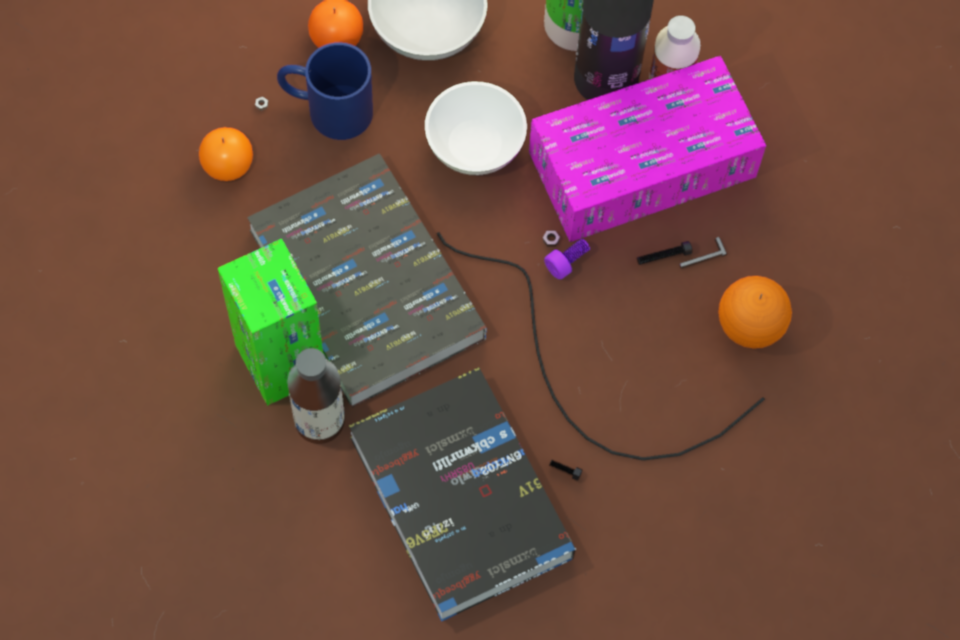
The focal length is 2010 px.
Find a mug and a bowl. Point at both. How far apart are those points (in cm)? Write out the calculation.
Mug: pixel (335, 90), depth ≈ 232.1 cm
Bowl: pixel (475, 128), depth ≈ 230.5 cm
Offset in the image plane ≈ 16.8 cm
Depth offset = 232.1 - 230.5 = 1.6 cm
Distance = √(offset in the image plane² + depth offset²) = √(16.8² + 1.6²) = 16.9 cm
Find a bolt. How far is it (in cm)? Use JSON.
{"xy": [564, 259], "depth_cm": 221.3}
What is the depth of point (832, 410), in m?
2.181
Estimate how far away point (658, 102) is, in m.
2.240
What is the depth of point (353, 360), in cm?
215.6
